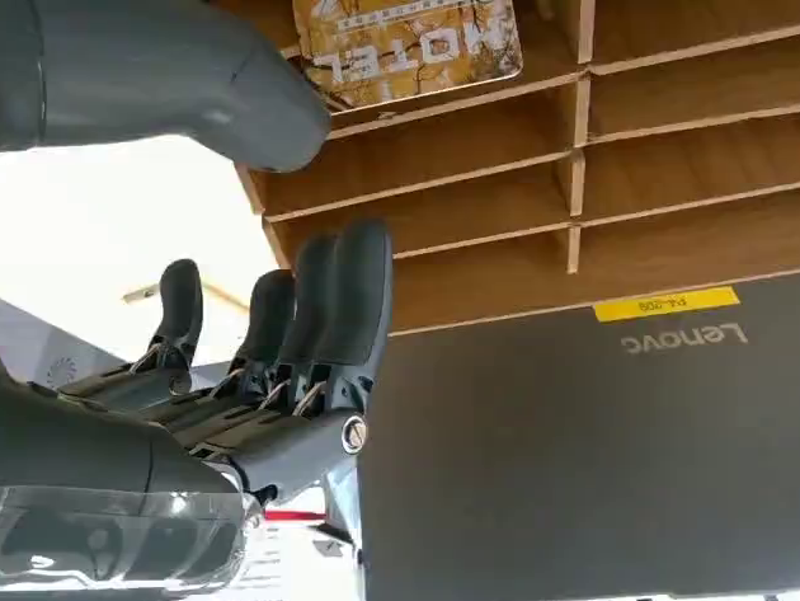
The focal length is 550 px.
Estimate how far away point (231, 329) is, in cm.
54.9
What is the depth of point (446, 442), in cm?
28.4
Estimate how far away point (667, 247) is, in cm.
20.2
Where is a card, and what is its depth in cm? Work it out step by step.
Position in the image: (408, 43)
Endpoints: (301, 54), (521, 54)
Span in the image = 521 - 301 = 220 px
Real span ≈ 5.6 cm
Distance = focal length × real span / span in the image = 550 × 5.6 / 220 = 14.0 cm
